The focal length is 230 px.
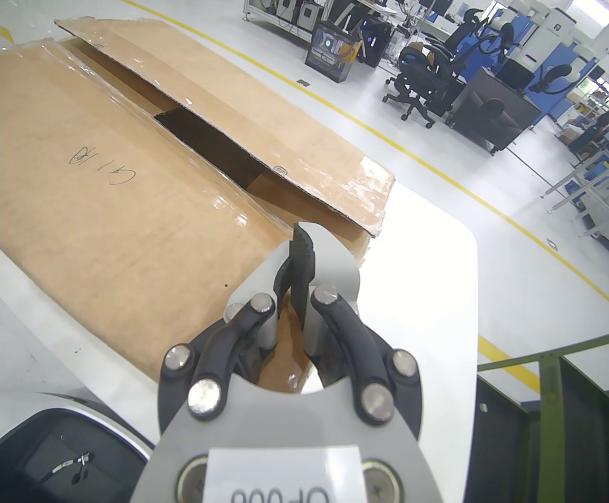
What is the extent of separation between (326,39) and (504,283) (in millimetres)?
2834

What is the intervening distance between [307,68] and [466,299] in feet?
9.62

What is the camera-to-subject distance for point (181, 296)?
0.12m

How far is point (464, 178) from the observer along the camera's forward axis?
2.13 m

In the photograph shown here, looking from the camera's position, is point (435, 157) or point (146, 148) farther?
point (435, 157)

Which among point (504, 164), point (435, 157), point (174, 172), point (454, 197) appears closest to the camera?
point (174, 172)

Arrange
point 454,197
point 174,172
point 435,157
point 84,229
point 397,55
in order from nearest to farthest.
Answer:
1. point 84,229
2. point 174,172
3. point 454,197
4. point 435,157
5. point 397,55

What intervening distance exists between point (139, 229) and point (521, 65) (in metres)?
4.11

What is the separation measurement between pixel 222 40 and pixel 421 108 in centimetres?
230.5

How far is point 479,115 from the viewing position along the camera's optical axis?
2.58 m

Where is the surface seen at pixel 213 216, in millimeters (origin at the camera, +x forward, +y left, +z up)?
(147, 51, 20)

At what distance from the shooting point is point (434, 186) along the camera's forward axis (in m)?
1.87

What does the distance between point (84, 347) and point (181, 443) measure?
0.805 feet

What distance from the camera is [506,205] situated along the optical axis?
83.07 inches

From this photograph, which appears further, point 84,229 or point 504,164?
point 504,164

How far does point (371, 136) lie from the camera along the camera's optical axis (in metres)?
2.00

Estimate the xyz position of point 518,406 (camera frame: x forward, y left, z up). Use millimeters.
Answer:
(843, -948, -656)

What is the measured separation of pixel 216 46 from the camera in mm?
2129

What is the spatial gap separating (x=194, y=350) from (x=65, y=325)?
0.25 metres

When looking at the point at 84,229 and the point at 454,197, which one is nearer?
the point at 84,229

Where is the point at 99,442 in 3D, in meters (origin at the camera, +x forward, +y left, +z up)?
(0.420, 0.378, -0.384)

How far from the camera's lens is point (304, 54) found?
8.814 ft

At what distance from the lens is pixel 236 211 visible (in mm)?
153
